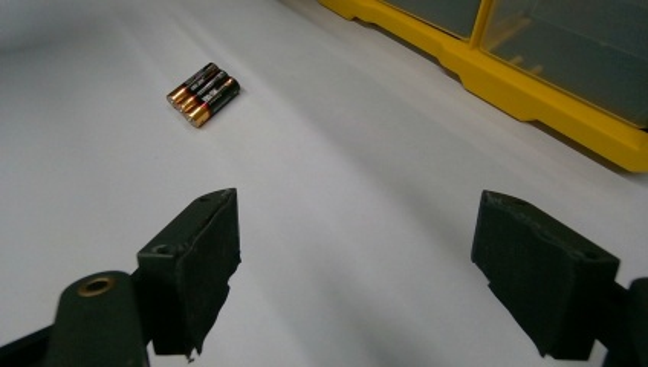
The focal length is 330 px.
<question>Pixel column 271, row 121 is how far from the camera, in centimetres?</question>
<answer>25.4 cm</answer>
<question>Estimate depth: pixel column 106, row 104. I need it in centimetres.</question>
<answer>28.6 cm</answer>
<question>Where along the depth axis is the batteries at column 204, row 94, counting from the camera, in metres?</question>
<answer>0.259 m</answer>
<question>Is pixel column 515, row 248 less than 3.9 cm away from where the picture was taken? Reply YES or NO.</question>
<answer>NO</answer>
